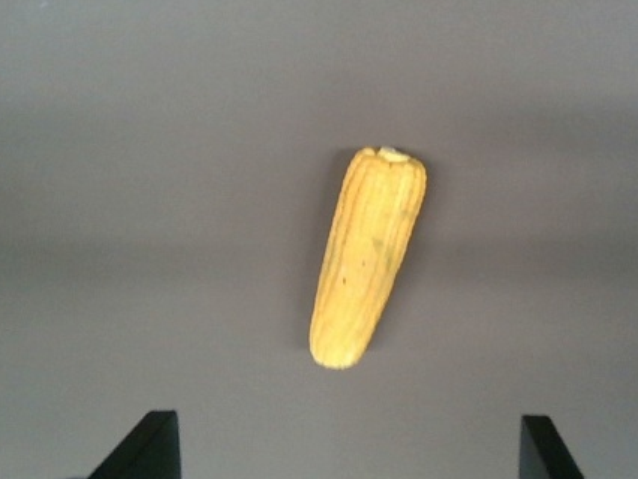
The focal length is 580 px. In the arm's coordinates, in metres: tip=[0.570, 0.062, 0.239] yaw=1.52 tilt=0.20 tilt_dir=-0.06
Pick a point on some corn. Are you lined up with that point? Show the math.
Corn: pixel (369, 258)
Where the gripper would land: (372, 215)
Error right in the picture ≈ -0.003 m
Error up in the picture ≈ -0.028 m
Picture right, in the arm's axes = (cos(yaw), sin(yaw)) = (cos(1.52), sin(1.52)) = (0.051, 0.999)
Picture up, in the arm's axes = (-sin(yaw), cos(yaw)) = (-0.999, 0.051)
Move = error right × picture right + error up × picture up = -0.003 × (0.051, 0.999) + (-0.028) × (-0.999, 0.051) = (0.028, -0.004) m
New position = tip + move = (0.570, 0.062) + (0.028, -0.004) = (0.598, 0.058) m
Length of the move = √(0.028² + (-0.004)²) = 0.028 m
Lined up (within 0.02 m)? 0.028 ≥ 0.02, so no
